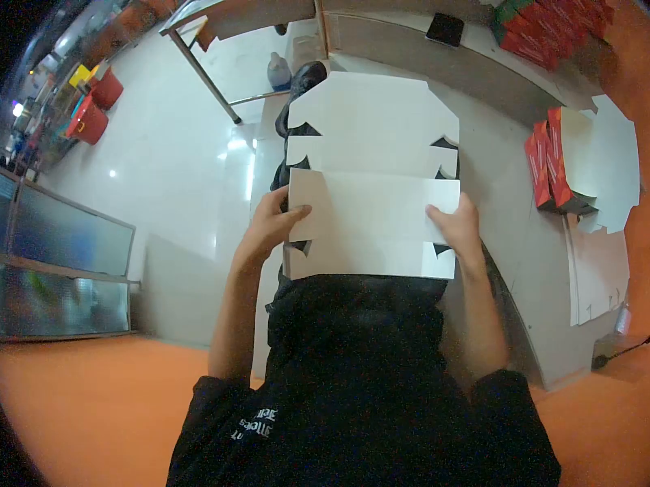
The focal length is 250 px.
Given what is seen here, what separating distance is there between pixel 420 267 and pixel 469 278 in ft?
0.328

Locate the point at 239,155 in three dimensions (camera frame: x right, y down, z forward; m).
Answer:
(-0.469, -0.473, 1.236)

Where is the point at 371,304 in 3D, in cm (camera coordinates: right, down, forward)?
(7.5, 10.0, 39.5)

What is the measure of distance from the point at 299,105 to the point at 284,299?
0.325 m

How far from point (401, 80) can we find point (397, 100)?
0.142 ft

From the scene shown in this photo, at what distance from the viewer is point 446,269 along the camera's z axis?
38.0cm

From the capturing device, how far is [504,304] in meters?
0.383

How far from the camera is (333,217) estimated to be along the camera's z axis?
1.286 ft

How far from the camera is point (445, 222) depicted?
33.8cm

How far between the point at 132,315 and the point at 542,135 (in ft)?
6.405

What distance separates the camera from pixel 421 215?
0.395 metres

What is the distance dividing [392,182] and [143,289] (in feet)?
5.228

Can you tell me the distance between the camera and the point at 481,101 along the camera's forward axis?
18.18 inches

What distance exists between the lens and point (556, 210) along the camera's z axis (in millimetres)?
403

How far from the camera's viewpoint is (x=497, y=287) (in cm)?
38.8

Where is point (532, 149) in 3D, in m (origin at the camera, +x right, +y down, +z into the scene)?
(0.481, -0.228, 0.403)

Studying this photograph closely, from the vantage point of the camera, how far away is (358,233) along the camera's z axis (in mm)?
395

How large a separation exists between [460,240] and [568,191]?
28.8 centimetres
